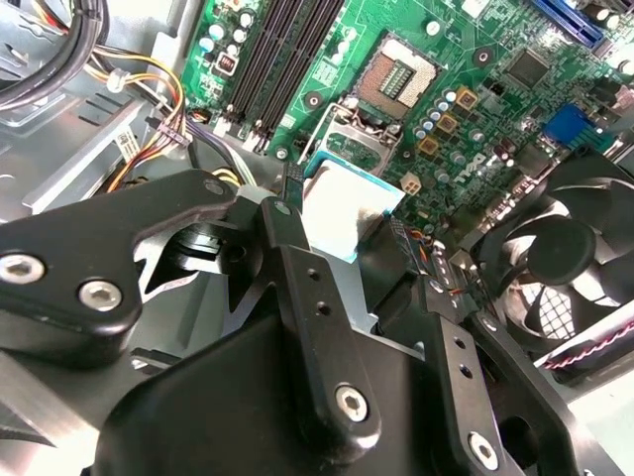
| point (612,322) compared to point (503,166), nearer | point (612,322) |
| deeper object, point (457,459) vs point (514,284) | point (514,284) |
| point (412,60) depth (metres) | 0.235 |
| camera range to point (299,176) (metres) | 0.140 |
